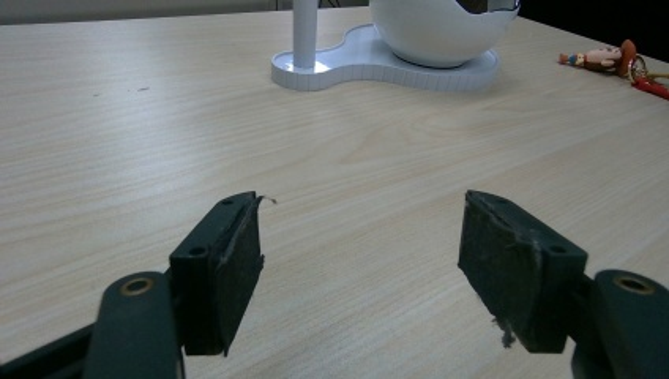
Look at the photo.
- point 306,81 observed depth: 29 cm
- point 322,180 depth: 21 cm
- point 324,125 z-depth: 26 cm
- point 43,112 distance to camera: 23 cm
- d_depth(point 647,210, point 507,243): 13 cm
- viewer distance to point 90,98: 25 cm
